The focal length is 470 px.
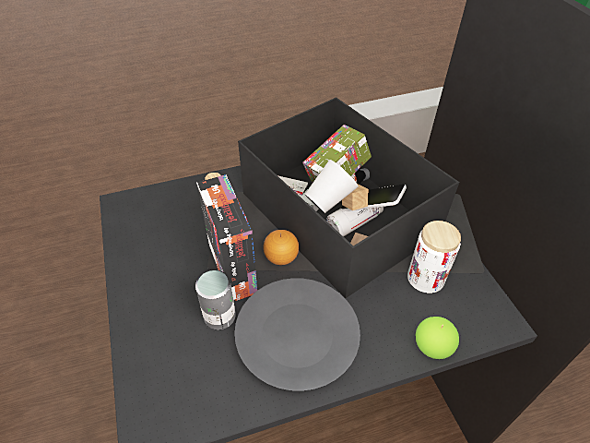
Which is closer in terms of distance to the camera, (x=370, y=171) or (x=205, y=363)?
(x=205, y=363)

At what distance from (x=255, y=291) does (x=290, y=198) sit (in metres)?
0.211

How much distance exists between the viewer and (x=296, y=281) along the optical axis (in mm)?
1015

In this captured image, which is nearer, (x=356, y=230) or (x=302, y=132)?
(x=356, y=230)

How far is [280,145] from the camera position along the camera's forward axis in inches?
47.02

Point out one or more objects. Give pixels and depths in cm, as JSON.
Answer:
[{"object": "plate", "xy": [297, 334], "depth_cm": 94.9}, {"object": "can", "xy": [216, 299], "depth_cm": 87.3}, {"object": "phone", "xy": [383, 197], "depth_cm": 104.5}, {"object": "cup", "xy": [330, 186], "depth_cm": 97.4}]

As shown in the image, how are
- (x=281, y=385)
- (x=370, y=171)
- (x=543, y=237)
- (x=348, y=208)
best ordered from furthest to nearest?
(x=370, y=171) → (x=543, y=237) → (x=348, y=208) → (x=281, y=385)

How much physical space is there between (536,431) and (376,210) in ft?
3.987

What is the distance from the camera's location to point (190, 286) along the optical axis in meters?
1.029

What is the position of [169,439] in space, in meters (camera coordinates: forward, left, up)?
(0.814, 0.219, -0.378)

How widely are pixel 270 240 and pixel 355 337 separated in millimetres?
272

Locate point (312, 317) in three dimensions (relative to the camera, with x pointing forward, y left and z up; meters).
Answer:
(0.976, -0.037, -0.197)

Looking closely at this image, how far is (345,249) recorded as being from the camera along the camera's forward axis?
91.3cm

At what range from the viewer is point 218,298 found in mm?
874

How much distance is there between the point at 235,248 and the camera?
882 millimetres

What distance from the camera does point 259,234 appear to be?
113.0 cm

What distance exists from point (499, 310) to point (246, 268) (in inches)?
20.97

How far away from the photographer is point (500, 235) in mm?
1264
